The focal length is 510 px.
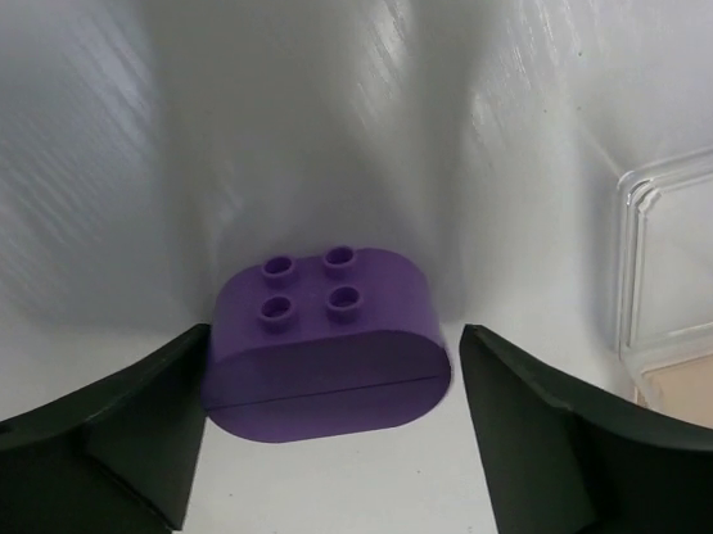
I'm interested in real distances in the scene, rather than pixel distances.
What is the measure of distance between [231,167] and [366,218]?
36mm

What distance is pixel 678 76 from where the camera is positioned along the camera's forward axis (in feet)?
0.378

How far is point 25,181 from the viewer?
11.6cm

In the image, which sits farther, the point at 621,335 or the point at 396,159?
the point at 621,335

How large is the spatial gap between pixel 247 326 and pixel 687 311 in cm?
14.2

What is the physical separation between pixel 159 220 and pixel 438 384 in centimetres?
8.0

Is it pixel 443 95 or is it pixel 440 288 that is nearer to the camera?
pixel 443 95

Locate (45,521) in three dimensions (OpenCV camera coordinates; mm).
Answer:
(-39, 32, 63)

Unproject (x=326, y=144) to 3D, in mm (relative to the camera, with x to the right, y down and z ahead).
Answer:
(-7, -29, 118)

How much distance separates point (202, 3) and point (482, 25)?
0.057 m

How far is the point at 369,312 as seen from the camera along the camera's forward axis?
0.115 metres

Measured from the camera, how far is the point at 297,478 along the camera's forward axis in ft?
0.676

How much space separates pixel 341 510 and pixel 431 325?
0.144 m

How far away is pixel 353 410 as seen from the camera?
125 millimetres

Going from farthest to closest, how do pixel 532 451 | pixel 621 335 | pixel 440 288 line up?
1. pixel 621 335
2. pixel 440 288
3. pixel 532 451

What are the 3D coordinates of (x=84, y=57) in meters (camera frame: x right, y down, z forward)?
(-0.056, -0.043, 0.100)

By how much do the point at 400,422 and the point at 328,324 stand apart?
0.119 feet

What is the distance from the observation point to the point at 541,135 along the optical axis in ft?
0.398

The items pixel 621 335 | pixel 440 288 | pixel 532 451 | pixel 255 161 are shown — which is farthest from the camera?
pixel 621 335

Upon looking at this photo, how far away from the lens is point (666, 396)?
0.193 meters

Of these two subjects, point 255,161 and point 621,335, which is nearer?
point 255,161

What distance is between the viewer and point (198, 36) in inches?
3.95

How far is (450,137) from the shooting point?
120mm
